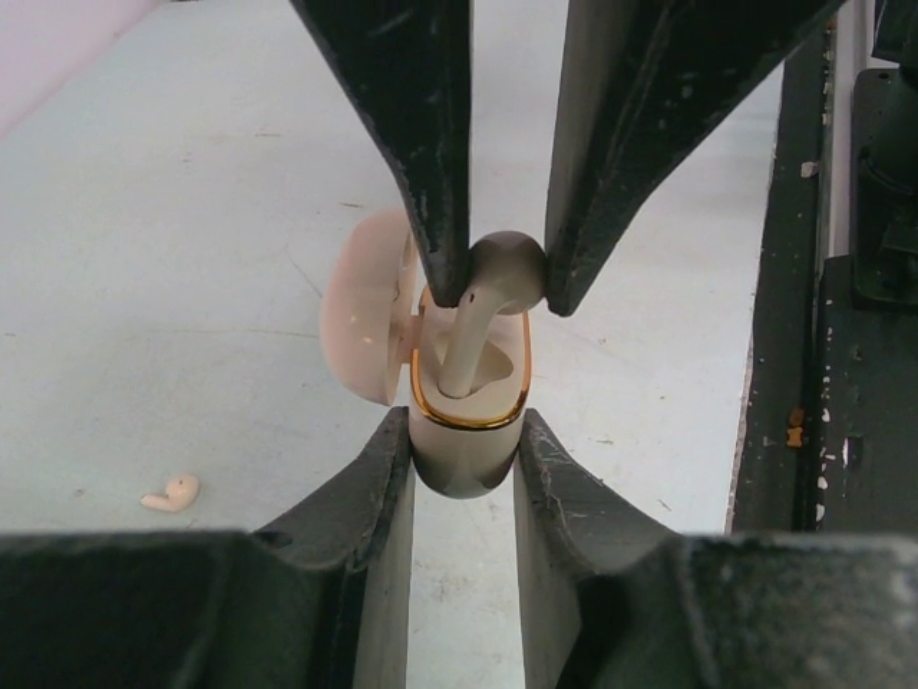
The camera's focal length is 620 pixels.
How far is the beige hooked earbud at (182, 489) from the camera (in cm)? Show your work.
True size ≈ 2.5 cm
Opposite edges: (155, 508), (198, 479)
Size in pixels = √((198 - 155)² + (508 - 479)²) = 52 px
Distance = focal length × true size / size in pixels = 620 × 2.5 / 52 = 29.8 cm
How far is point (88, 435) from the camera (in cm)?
35.2
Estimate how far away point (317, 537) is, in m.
0.075
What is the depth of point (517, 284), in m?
0.100
